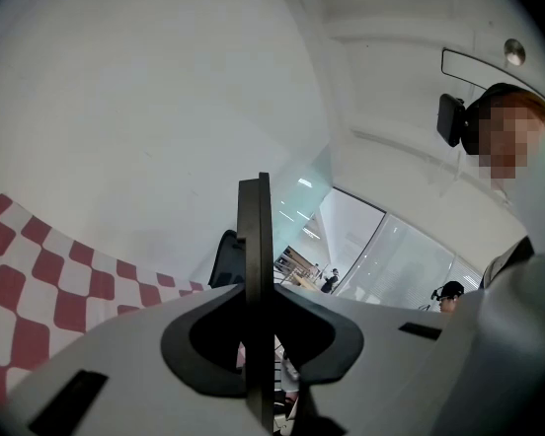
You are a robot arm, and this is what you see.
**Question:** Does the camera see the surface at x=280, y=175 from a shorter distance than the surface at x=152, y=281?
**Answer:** No

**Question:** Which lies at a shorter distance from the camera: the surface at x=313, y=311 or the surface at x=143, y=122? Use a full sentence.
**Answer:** Comparing the surface at x=313, y=311 and the surface at x=143, y=122, the smaller distance from the camera belongs to the surface at x=313, y=311.

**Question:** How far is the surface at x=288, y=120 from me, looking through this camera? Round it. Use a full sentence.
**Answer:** The camera sees the surface at x=288, y=120 at a depth of 115 centimetres.

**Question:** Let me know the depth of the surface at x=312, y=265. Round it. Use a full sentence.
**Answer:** From the viewpoint of this photo, the surface at x=312, y=265 is 390 centimetres away.

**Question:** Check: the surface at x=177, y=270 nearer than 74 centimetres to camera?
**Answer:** No

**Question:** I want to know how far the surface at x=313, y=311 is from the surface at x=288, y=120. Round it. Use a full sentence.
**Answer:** From the surface at x=313, y=311 to the surface at x=288, y=120 it is 140 centimetres.

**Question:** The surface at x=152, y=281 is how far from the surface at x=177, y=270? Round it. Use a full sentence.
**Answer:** Measured point to point, the surface at x=177, y=270 and the surface at x=152, y=281 are 89 centimetres apart.

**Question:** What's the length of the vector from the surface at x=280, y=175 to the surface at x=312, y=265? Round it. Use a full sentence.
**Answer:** The distance from the surface at x=280, y=175 to the surface at x=312, y=265 is 317 centimetres.

